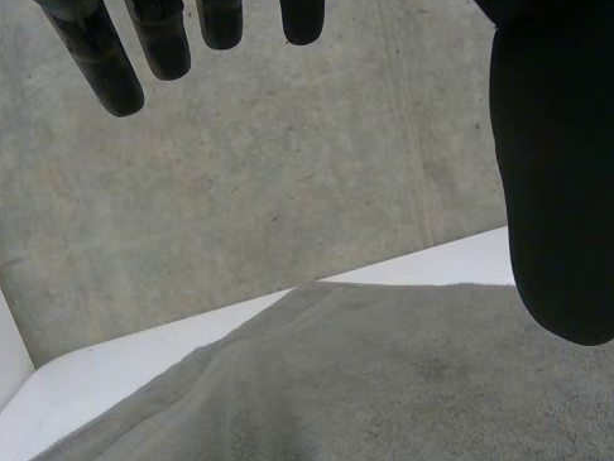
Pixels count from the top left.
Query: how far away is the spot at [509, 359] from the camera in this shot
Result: 380 mm.
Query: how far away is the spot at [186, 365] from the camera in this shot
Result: 531 mm.
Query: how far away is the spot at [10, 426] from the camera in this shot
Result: 510 mm.
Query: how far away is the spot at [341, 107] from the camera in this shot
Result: 660 mm.
